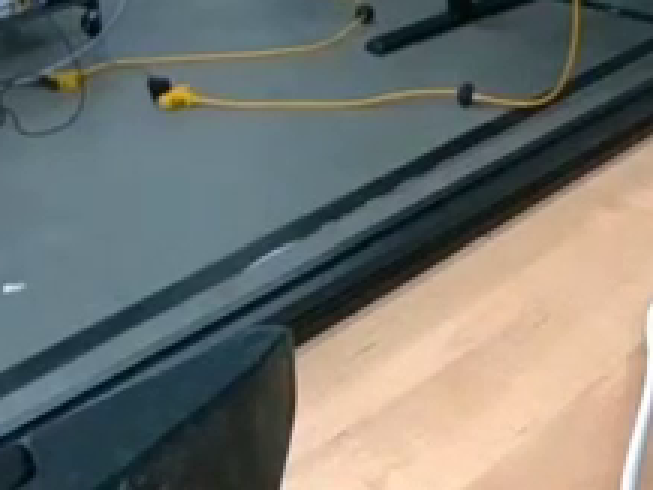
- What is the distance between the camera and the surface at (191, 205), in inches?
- 85.7 in
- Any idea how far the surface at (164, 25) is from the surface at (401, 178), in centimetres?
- 136.8 cm
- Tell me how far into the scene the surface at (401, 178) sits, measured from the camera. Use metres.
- 2.178 m
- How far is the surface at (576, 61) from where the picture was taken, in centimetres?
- 271.0 cm
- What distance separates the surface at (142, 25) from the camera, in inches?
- 128.0 in
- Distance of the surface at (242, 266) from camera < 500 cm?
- Yes
